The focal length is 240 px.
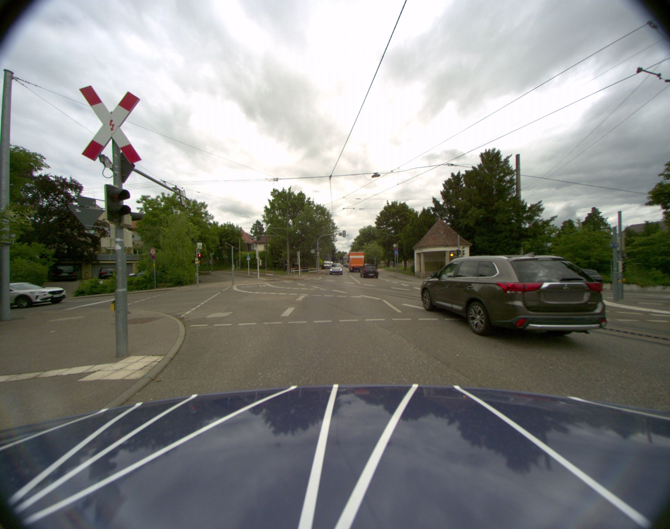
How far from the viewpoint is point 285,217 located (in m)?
38.0

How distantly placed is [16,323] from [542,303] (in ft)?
48.6

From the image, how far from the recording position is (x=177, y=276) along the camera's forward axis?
2141cm

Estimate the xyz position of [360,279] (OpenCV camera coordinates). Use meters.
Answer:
(2.49, 1.30, 24.54)

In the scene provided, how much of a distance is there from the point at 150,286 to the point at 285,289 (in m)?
13.5

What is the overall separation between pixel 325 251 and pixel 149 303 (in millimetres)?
65036

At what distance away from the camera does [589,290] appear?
10.8ft

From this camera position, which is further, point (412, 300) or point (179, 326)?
point (412, 300)

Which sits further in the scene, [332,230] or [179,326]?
[332,230]

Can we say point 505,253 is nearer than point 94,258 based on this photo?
Yes

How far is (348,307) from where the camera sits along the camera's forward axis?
9.12m

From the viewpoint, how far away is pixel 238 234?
217ft

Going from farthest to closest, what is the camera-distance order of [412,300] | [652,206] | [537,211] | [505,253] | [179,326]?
[505,253] > [537,211] > [652,206] > [412,300] > [179,326]

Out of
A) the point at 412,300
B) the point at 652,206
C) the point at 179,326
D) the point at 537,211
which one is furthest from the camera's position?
the point at 537,211

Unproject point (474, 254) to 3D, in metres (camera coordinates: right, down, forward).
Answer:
(14.35, -1.32, 24.47)

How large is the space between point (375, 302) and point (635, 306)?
7.51 metres

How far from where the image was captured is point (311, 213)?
3365cm

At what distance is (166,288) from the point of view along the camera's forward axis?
2122cm

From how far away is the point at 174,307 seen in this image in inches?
435

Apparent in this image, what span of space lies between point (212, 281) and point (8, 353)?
23.1 meters

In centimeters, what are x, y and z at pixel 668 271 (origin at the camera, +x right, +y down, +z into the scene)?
(3723, 45, 2635)

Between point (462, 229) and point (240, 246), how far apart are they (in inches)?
2207

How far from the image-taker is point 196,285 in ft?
66.4
